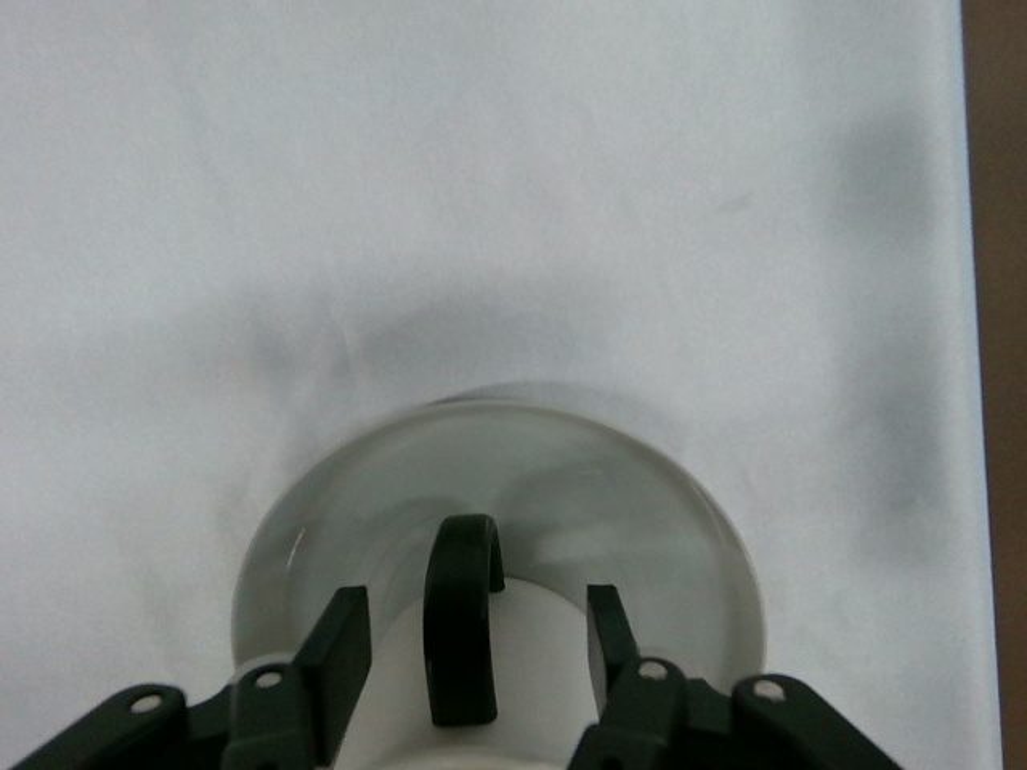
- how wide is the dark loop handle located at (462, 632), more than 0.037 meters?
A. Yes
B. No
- B.
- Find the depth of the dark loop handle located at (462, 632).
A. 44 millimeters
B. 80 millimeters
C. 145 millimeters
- C.
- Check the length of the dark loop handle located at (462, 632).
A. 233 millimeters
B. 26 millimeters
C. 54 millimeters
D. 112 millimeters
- C.
